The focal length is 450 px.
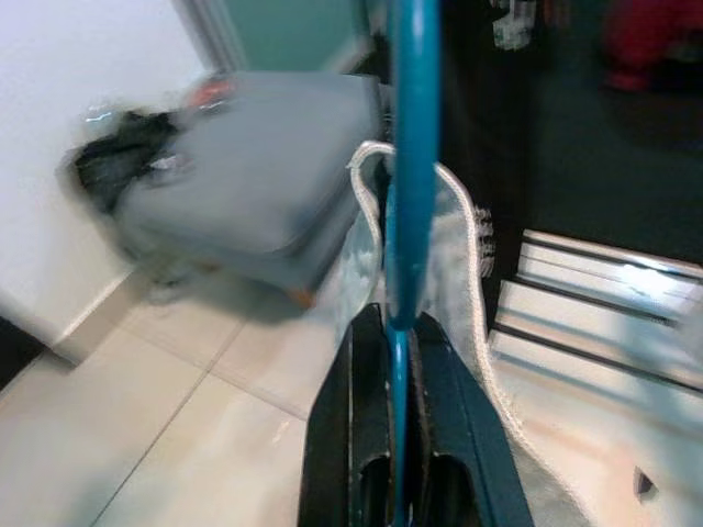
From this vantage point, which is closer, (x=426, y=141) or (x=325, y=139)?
(x=426, y=141)

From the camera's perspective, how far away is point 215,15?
3.929 ft

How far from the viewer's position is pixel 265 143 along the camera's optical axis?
2.991ft

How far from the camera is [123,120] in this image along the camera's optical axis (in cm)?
100.2

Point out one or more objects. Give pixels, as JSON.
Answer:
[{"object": "thin blue hanger", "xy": [412, 165]}]

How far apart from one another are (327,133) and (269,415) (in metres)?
0.585

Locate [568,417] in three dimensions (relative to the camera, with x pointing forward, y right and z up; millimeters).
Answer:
(801, 389, -296)

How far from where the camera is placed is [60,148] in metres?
0.937

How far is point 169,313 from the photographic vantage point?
3.591 ft

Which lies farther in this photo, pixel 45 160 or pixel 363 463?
pixel 45 160

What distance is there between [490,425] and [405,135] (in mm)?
47

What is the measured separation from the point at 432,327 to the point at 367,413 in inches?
0.96

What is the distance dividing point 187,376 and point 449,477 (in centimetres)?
102.0

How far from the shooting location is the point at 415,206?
0.066 metres

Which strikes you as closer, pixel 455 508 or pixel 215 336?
pixel 455 508

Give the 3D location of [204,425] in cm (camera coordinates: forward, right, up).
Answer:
(90.8, -30.2, -35.1)

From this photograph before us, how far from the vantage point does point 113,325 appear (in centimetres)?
111.0

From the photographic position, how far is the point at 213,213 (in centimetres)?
83.4
